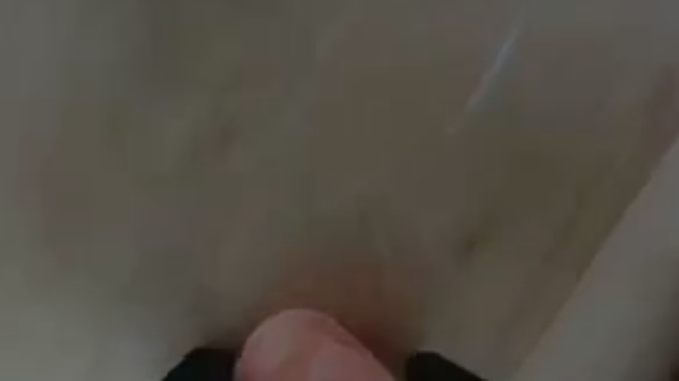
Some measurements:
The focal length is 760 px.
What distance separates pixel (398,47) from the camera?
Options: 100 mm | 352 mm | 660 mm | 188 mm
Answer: 100 mm
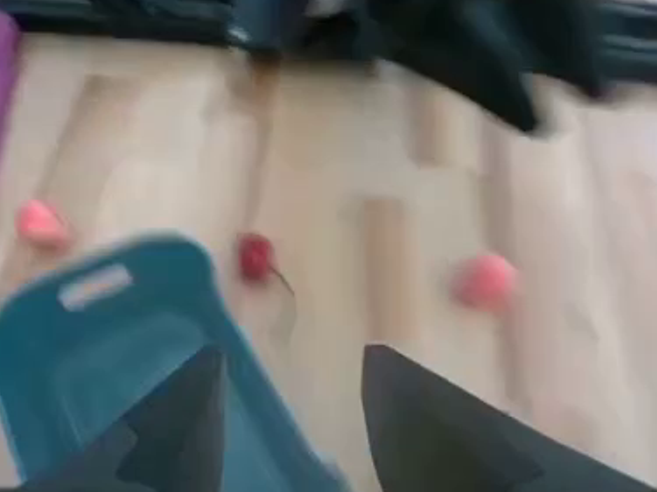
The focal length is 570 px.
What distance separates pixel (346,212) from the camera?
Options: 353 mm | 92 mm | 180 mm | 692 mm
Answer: 353 mm
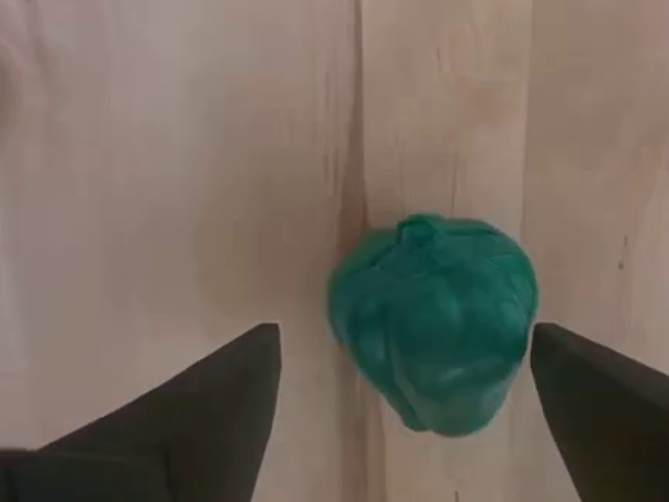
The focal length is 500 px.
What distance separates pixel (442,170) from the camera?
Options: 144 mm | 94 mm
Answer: 144 mm
